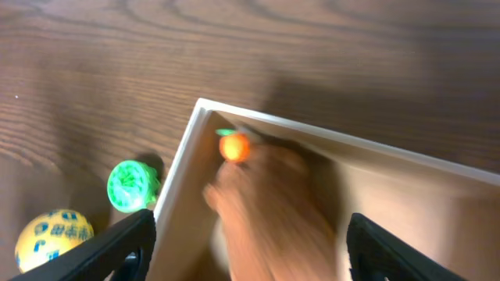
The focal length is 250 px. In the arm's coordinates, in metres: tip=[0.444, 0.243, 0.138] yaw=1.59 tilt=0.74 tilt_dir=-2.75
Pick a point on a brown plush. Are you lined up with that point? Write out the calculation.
Brown plush: at (278, 232)
Spot straight below the gripper: (282, 221)
Offset right in the image ≈ -0.002 m
Offset up in the image ≈ -0.007 m
Image right, in the arm's axes = (cos(yaw), sin(yaw)) = (cos(1.59), sin(1.59)) = (-0.019, 1.000)
Image up, in the arm's axes = (-sin(yaw), cos(yaw)) = (-1.000, -0.019)
Move = offset right * image right + offset up * image up = -0.002 * (-0.019, 1.000) + (-0.007) * (-1.000, -0.019) = (0.007, -0.002) m
Goal = tip + move = (0.444, 0.243) + (0.007, -0.002) = (0.451, 0.241) m
Length of the move = sqrt(0.007^2 + (-0.002)^2) = 0.007 m
Lined up (within 0.02 m)? 0.007 < 0.02, so yes
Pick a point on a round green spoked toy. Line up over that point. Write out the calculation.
Round green spoked toy: at (133, 182)
Spot straight below the gripper: (282, 221)
Offset right in the image ≈ -0.164 m
Offset up in the image ≈ 0.031 m
Image right, in the arm's axes = (cos(yaw), sin(yaw)) = (cos(1.59), sin(1.59)) = (-0.019, 1.000)
Image up, in the arm's axes = (-sin(yaw), cos(yaw)) = (-1.000, -0.019)
Move = offset right * image right + offset up * image up = -0.164 * (-0.019, 1.000) + 0.031 * (-1.000, -0.019) = (-0.028, -0.165) m
Goal = tip + move = (0.444, 0.243) + (-0.028, -0.165) = (0.416, 0.078) m
Length of the move = sqrt((-0.028)^2 + (-0.165)^2) = 0.167 m
Lined up already (within 0.02 m)? 0.167 >= 0.02, so no
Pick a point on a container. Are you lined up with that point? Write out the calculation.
Container: at (430, 197)
Spot straight below the gripper: (282, 221)
Offset right in the image ≈ 0.103 m
Offset up in the image ≈ 0.015 m
Image right, in the arm's axes = (cos(yaw), sin(yaw)) = (cos(1.59), sin(1.59)) = (-0.019, 1.000)
Image up, in the arm's axes = (-sin(yaw), cos(yaw)) = (-1.000, -0.019)
Move = offset right * image right + offset up * image up = 0.103 * (-0.019, 1.000) + 0.015 * (-1.000, -0.019) = (-0.017, 0.103) m
Goal = tip + move = (0.444, 0.243) + (-0.017, 0.103) = (0.427, 0.346) m
Length of the move = sqrt((-0.017)^2 + 0.103^2) = 0.104 m
Lined up (within 0.02 m)? 0.104 >= 0.02, so no
